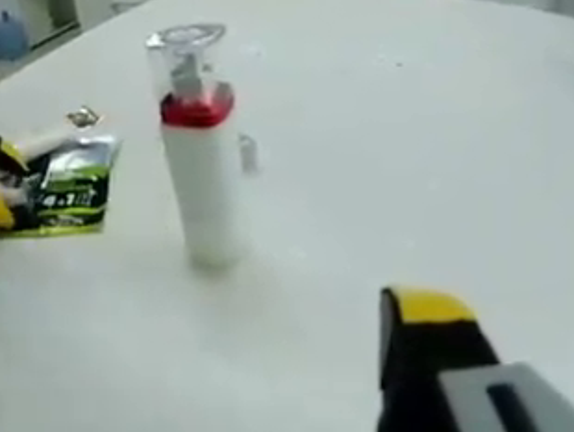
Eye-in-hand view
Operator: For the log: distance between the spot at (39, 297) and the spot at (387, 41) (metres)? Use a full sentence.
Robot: Between the spot at (39, 297) and the spot at (387, 41), the distance is 0.637 m.
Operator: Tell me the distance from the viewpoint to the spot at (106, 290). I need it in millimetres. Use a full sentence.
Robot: The z-distance from the camera to the spot at (106, 290) is 259 mm.
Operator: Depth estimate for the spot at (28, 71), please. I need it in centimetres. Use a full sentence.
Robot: The spot at (28, 71) is at a depth of 59.1 cm.
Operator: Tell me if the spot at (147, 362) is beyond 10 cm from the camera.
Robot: yep
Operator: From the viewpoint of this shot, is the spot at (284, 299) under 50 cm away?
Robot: yep
